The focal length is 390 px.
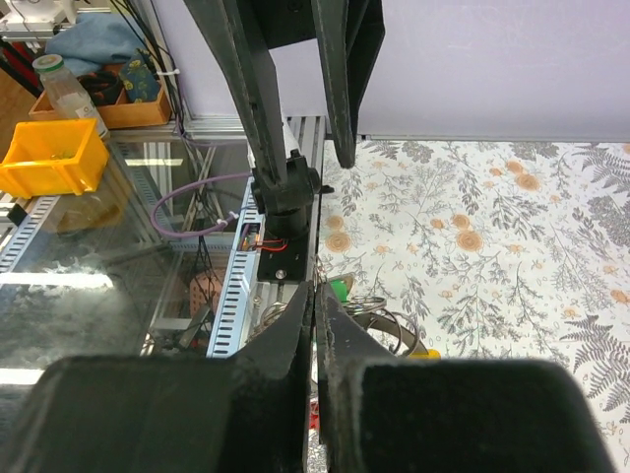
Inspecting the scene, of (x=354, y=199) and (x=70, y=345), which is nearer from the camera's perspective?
(x=70, y=345)

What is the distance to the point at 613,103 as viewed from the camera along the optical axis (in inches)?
28.95

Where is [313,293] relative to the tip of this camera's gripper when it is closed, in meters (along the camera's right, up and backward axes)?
(-0.001, 0.001, 0.021)

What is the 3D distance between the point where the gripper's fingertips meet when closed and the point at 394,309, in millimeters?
398

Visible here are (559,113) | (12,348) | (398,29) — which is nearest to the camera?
(12,348)

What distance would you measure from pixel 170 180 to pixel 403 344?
19.64 inches

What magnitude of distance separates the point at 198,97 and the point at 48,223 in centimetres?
36.2

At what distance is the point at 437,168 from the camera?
2.276ft

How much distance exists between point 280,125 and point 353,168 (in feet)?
1.827

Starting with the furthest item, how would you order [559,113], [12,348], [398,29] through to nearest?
[559,113] → [398,29] → [12,348]

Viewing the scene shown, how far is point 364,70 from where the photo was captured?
16.8cm

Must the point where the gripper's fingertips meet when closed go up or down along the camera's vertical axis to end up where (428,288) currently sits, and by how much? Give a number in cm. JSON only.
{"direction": "down", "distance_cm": 4.8}

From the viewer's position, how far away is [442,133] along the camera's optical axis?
0.807m

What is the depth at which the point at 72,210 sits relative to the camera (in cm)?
66.4

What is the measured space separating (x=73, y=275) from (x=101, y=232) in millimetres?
86

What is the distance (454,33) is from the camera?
0.653 meters

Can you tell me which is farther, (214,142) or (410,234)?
(214,142)

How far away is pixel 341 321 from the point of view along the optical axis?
3.94 inches

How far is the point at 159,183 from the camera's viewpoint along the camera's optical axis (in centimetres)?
70.1

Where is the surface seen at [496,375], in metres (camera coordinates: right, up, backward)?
(0.015, -0.012, -0.033)

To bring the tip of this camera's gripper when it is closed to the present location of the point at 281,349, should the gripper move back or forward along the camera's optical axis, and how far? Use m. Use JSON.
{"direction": "back", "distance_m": 0.067}

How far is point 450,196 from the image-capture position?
2.136 ft

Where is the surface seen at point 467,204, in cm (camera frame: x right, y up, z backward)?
(24.7, 6.0, -63.8)

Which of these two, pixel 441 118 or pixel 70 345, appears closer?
pixel 70 345

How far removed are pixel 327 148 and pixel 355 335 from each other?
681 millimetres

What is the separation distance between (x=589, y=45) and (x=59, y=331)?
0.949 m

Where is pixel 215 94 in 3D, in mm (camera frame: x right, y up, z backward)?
(-207, 294, -769)
